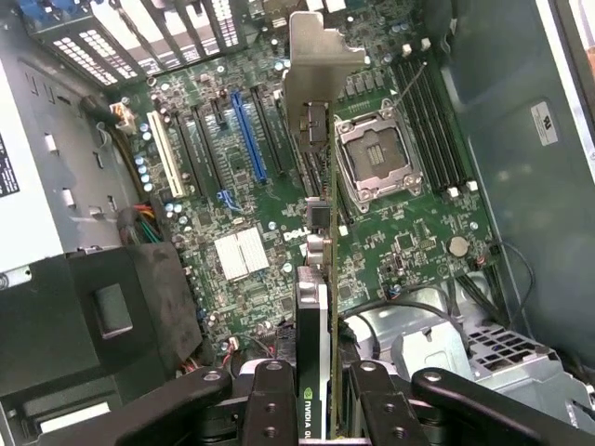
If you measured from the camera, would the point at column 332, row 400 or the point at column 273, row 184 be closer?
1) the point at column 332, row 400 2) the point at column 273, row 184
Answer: 1
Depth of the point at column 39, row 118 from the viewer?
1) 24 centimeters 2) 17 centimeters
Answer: 1
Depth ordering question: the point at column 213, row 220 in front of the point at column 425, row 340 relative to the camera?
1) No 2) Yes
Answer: 1
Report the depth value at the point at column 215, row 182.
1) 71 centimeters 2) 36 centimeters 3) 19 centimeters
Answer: 2
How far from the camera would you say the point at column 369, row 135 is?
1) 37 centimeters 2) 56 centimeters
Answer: 1
